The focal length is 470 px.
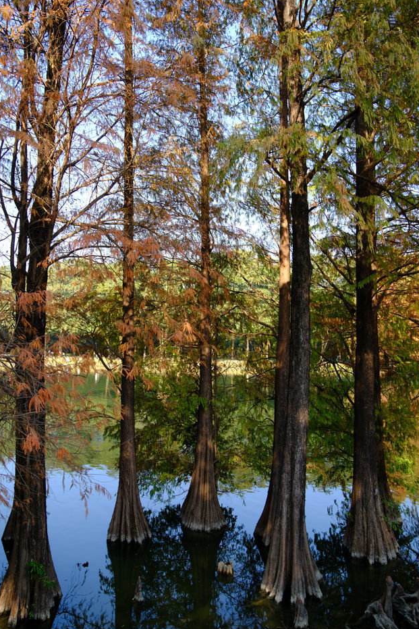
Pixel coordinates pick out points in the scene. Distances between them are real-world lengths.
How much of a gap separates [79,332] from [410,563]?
7.74 metres

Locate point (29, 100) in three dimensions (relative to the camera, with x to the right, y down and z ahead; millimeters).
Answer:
(-2375, -2816, 6205)

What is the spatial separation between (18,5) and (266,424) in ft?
32.4

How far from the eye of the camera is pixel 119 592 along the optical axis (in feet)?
24.4

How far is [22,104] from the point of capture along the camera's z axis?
242 inches

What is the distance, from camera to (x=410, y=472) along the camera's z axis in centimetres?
969

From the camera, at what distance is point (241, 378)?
38.0 ft

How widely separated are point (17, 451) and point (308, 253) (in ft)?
16.4

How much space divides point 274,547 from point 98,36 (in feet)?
24.9

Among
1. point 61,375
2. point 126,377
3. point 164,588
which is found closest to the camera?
point 61,375

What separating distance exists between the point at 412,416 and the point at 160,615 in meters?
6.34

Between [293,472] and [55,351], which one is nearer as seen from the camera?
[55,351]

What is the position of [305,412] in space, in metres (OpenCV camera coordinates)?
(1.41, 1.44, 6.97)

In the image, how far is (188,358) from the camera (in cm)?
1165

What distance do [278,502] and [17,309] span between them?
473cm

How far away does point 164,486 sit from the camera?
45.1ft

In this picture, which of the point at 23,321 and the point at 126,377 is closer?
the point at 23,321

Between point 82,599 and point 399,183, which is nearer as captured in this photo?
point 82,599

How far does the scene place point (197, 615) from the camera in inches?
267

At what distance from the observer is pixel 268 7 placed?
9.23m

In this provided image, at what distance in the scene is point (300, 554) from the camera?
21.8 ft

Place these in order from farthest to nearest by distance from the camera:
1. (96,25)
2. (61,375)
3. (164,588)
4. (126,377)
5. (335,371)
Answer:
(335,371), (126,377), (164,588), (96,25), (61,375)

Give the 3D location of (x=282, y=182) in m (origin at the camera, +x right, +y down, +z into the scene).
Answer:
(1.39, -2.52, 8.99)
